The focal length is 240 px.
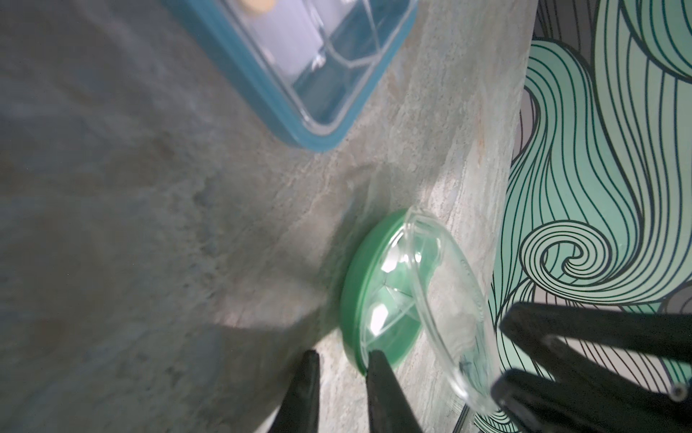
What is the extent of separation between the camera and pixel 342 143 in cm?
9.3

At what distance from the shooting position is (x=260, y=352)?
0.275ft

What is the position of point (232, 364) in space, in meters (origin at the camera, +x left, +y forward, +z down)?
(0.035, 0.077, 0.043)

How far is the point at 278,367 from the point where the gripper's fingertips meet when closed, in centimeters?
2.4

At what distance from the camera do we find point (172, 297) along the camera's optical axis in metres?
0.061

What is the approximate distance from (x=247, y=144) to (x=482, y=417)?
68.8 cm

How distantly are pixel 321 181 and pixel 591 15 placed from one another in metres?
0.414

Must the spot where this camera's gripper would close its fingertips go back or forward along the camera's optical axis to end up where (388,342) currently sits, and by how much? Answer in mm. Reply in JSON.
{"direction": "forward", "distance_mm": 30}

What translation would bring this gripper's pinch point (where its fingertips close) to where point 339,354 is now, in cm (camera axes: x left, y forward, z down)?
(0.1, 2.3, 1.2)

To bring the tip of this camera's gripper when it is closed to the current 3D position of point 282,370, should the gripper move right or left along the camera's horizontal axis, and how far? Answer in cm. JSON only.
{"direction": "left", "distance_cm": 2.3}

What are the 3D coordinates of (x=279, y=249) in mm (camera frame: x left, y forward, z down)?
(21, 82, 10)

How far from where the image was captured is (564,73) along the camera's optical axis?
1.016 ft

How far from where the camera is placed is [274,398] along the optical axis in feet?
0.303

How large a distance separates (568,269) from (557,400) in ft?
1.326

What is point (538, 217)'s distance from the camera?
14.48 inches

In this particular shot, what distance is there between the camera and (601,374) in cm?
9.4

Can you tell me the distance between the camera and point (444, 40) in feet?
0.460

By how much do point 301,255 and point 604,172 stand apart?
16.68 inches

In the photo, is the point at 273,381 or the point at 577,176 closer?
the point at 273,381

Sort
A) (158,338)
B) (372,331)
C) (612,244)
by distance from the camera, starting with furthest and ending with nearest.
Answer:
1. (612,244)
2. (372,331)
3. (158,338)

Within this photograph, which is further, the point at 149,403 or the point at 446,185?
the point at 446,185

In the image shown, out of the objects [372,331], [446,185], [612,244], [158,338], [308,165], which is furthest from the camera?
[612,244]

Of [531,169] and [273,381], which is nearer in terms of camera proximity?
[273,381]

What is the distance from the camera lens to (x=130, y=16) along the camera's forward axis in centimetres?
4.6

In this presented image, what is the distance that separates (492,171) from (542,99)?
5.72 inches

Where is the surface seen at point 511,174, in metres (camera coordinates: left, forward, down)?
(-0.261, 0.371, -0.064)

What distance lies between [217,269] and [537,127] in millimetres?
432
